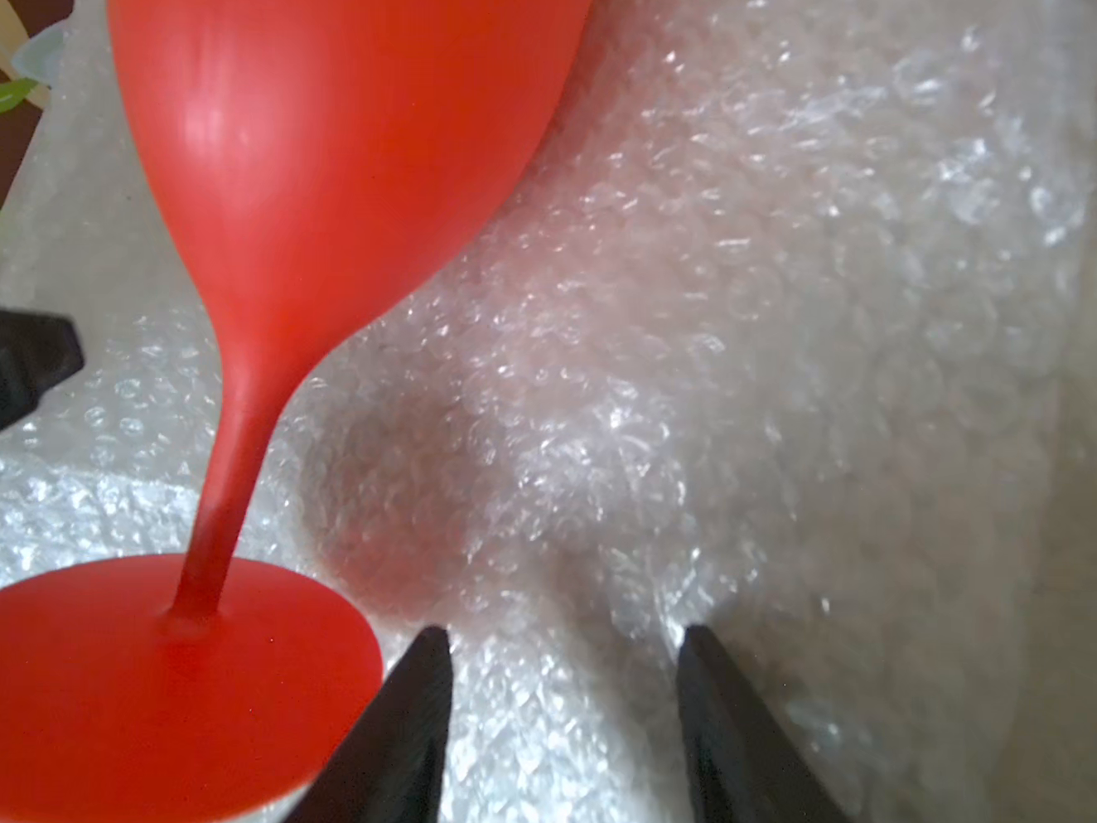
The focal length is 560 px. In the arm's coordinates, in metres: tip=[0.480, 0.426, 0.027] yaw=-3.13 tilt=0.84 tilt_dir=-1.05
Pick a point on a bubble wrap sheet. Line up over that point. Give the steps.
Bubble wrap sheet: at (707, 404)
Spot straight below the gripper: (593, 647)
Offset right in the picture ≈ 0.024 m
Offset up in the picture ≈ 0.041 m
Picture right, in the arm's axes = (cos(yaw), sin(yaw)) = (cos(-3.13), sin(-3.13)) = (-1.000, -0.012)
Picture up, in the arm's axes = (-sin(yaw), cos(yaw)) = (0.012, -1.000)
Move = offset right · picture right + offset up · picture up = 0.024 · (-1.000, -0.012) + 0.041 · (0.012, -1.000) = (-0.024, -0.041) m
Goal = tip + move = (0.480, 0.426) + (-0.024, -0.041) = (0.456, 0.385) m
Length of the move = √((-0.024)² + (-0.041)²) = 0.048 m
Lined up already (within 0.02 m)? 0.048 ≥ 0.02, so no
